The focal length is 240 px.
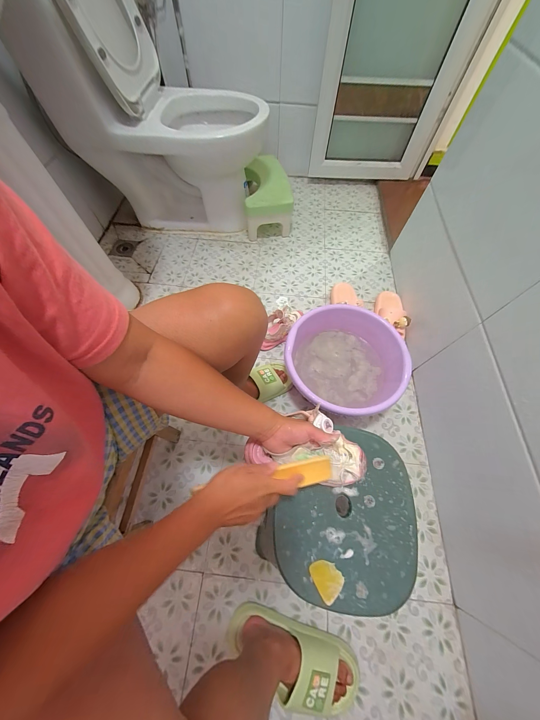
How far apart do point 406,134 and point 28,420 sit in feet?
5.458

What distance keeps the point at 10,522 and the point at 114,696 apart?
187 millimetres

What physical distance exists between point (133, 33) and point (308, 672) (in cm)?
201.3

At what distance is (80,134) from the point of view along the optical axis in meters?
0.889

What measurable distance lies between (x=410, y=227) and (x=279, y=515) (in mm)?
1149

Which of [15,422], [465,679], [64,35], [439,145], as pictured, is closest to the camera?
[15,422]

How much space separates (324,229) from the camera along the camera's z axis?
46.93 inches

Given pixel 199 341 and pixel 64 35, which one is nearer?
pixel 199 341

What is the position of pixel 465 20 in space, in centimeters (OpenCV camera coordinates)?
(74.5, -129.0, 90.0)

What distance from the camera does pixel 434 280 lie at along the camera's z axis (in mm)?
864

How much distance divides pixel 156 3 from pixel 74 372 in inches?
78.87

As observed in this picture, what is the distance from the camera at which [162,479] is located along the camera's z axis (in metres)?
0.675

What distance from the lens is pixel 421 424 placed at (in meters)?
0.759

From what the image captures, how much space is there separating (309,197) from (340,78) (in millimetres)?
438

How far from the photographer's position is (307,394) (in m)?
0.628

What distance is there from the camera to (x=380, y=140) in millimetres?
1119

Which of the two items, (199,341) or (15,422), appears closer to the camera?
(15,422)

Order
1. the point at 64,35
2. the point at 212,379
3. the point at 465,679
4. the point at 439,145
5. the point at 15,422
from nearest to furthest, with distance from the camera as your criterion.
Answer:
the point at 15,422 < the point at 212,379 < the point at 465,679 < the point at 64,35 < the point at 439,145

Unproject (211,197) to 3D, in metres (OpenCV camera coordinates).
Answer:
(-0.272, -0.752, 1.096)

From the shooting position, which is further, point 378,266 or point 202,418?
point 378,266

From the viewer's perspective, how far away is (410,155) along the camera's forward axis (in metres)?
1.232

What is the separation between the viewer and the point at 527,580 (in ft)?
1.392

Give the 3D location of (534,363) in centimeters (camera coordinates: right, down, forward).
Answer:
(55.5, 0.7, 49.8)
